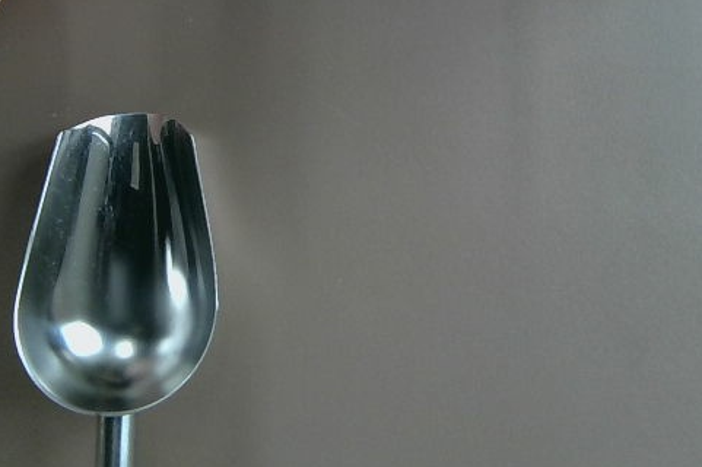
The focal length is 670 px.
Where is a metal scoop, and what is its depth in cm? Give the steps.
Pixel: (114, 314)
Opposite edges: (21, 281), (213, 325)
Size in the image = √((213 - 21)² + (325 - 281)²) = 197 px
Actual size ≈ 9.6 cm
Distance = focal length · actual size / size in the image = 670 · 9.6 / 197 = 32.6 cm
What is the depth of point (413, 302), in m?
0.363
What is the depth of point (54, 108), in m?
0.365
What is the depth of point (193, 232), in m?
0.338
